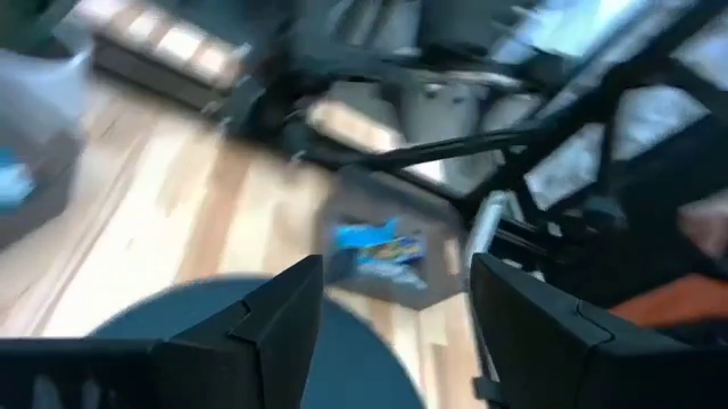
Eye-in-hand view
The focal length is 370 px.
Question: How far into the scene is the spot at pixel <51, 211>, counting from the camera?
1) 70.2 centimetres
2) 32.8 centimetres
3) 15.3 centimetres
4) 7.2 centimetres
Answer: 2

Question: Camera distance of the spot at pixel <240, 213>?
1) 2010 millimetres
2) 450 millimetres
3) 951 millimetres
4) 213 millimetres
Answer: 2

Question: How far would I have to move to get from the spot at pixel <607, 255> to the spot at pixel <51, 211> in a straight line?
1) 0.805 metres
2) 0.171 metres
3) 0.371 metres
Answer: 1

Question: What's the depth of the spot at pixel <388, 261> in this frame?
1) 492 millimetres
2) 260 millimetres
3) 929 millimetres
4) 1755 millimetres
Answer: 1

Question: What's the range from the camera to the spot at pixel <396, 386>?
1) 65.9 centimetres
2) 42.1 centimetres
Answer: 2

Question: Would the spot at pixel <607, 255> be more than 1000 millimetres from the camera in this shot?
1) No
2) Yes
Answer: 1

